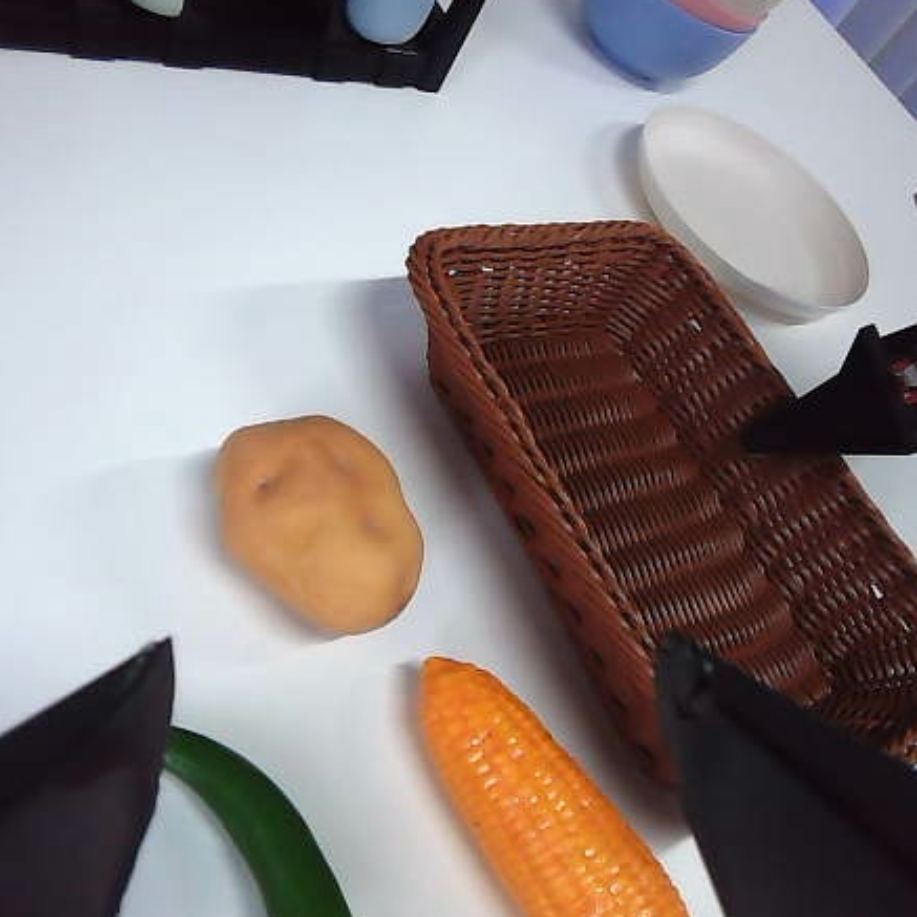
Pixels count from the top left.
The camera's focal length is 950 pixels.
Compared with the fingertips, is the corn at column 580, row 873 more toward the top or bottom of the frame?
bottom
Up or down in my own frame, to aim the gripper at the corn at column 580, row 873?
down
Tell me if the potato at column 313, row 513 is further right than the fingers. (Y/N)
N
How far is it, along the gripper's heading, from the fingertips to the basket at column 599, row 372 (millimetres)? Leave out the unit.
385
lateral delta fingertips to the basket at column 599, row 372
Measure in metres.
right by 0.098
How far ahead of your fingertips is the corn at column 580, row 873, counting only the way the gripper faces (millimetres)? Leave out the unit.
129
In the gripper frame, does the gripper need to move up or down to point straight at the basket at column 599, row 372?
down
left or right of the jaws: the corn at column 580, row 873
right
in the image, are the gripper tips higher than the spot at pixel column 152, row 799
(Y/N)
Y
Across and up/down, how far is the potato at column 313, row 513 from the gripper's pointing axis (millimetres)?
left by 36, down by 56
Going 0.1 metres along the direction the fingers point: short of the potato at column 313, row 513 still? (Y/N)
Y
